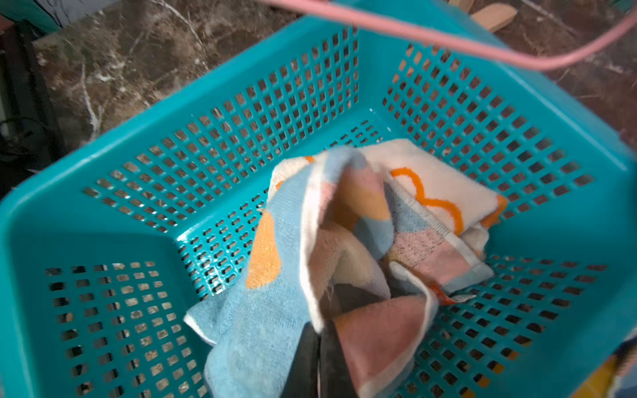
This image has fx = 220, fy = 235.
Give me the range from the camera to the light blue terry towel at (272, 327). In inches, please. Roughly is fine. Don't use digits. Four inches.
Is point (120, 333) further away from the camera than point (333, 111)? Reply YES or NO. NO.
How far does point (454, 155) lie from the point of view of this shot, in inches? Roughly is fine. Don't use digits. Eight inches.
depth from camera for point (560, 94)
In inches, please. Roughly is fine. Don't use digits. Five inches.
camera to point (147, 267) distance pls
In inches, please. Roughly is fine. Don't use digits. Eight inches.
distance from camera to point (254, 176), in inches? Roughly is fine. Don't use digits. Nine inches.
